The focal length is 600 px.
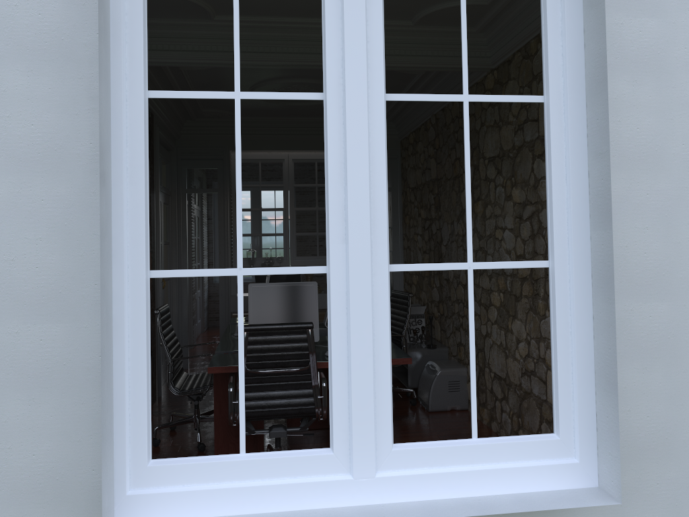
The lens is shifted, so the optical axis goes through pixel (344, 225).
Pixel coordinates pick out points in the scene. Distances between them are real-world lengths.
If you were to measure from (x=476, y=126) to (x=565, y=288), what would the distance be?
10.3 feet

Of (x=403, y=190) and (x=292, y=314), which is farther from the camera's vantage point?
(x=403, y=190)

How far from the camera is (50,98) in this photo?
187cm

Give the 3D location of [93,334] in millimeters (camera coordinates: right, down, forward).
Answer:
(-785, 343, 1866)

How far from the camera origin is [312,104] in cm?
637

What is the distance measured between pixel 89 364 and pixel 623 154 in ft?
6.33

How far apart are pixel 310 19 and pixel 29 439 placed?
3.07 metres

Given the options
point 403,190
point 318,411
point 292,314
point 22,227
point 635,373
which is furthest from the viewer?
point 403,190

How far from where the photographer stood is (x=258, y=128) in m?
7.32

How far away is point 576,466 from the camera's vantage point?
191cm

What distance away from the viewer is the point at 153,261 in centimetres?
576

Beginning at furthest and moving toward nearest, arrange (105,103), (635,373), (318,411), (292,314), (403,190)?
(403,190)
(292,314)
(318,411)
(635,373)
(105,103)

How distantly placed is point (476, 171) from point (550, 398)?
1954mm

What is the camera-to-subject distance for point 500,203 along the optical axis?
174 inches

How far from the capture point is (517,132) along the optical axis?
4111mm

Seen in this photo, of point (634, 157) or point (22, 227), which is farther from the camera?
point (634, 157)

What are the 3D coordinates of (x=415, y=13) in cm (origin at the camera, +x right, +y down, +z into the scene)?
(47, -140, 396)

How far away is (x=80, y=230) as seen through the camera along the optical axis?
73.6 inches

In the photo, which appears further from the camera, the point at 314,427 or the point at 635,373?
the point at 314,427

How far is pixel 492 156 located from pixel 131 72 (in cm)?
333

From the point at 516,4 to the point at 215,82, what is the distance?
9.46 ft

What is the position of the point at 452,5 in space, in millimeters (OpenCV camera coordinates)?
(685, -1392, 3780)

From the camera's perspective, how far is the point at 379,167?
1.88 metres
